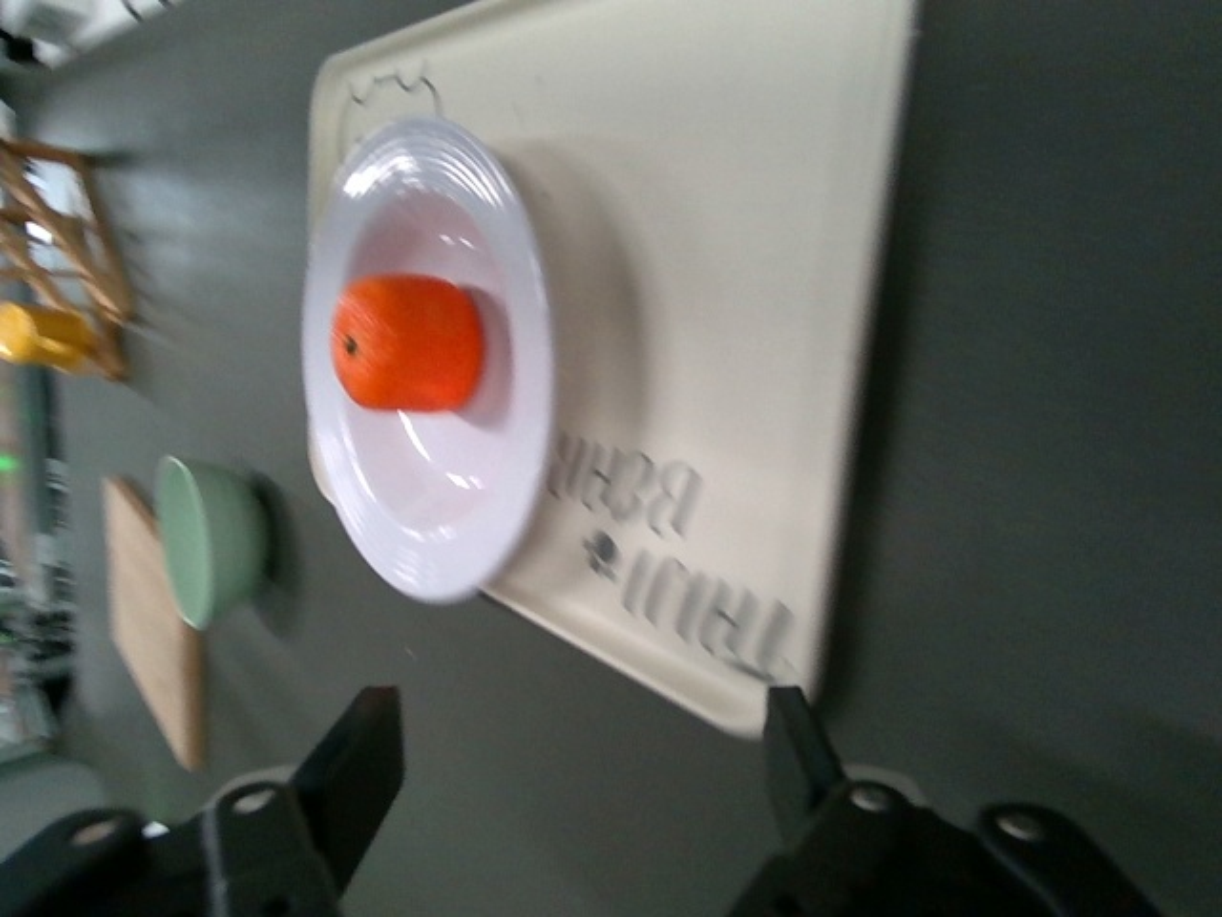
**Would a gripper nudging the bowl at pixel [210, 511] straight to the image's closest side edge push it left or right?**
left

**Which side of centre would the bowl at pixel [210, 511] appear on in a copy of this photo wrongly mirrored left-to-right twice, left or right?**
left

